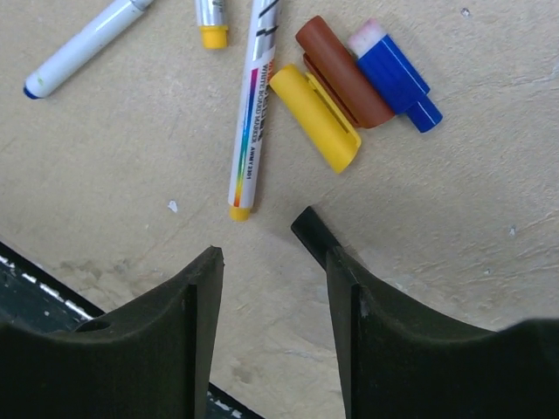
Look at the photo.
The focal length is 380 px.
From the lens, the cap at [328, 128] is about 0.134m away.
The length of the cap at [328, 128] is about 0.040m.
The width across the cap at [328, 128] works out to 0.014m.
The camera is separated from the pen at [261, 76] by 0.133m.
